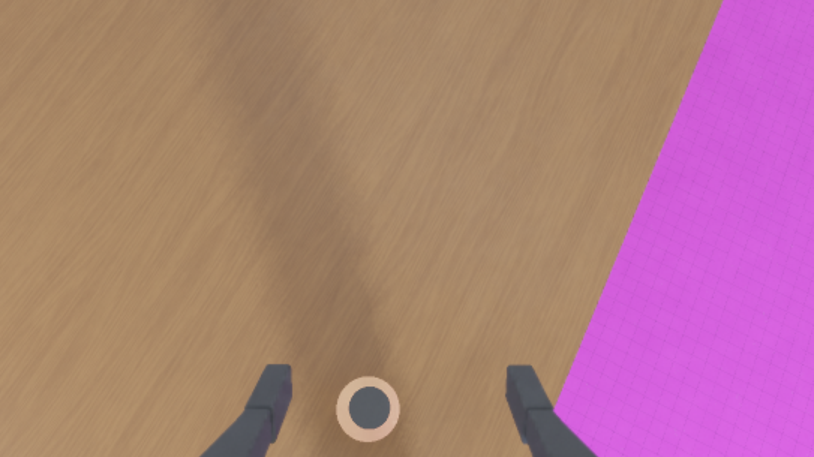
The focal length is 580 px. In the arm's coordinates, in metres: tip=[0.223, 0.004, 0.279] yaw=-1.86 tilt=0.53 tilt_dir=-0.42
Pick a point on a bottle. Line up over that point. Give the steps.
Bottle: at (368, 409)
Spot straight below the gripper: (373, 402)
Offset right in the image ≈ -0.004 m
Offset up in the image ≈ -0.005 m
Image right, in the arm's axes = (cos(yaw), sin(yaw)) = (cos(-1.86), sin(-1.86)) = (-0.285, -0.958)
Image up, in the arm's axes = (-sin(yaw), cos(yaw)) = (0.958, -0.285)
Move = offset right · image right + offset up · image up = -0.004 · (-0.285, -0.958) + (-0.005) · (0.958, -0.285) = (-0.004, 0.005) m
New position = tip + move = (0.223, 0.004) + (-0.004, 0.005) = (0.219, 0.009) m
Distance to move = √((-0.004)² + 0.005²) = 0.006 m
Lined up to begin with (within 0.02 m)? 0.006 < 0.02, so yes
